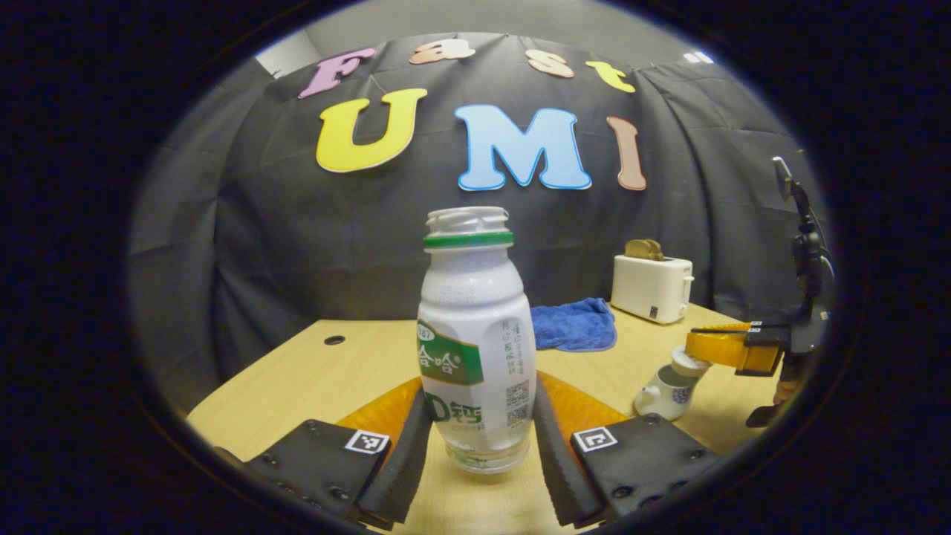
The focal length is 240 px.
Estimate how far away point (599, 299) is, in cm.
52.6
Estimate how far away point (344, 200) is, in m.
0.547
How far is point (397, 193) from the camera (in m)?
0.560
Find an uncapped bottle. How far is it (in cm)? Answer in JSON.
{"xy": [475, 341], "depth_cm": 8.8}
